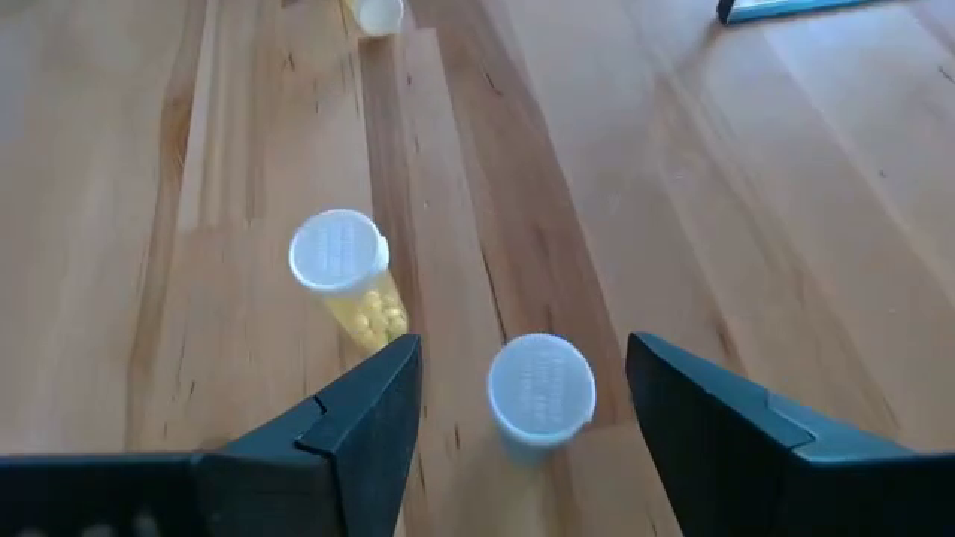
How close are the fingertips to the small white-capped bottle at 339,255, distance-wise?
2.4 inches

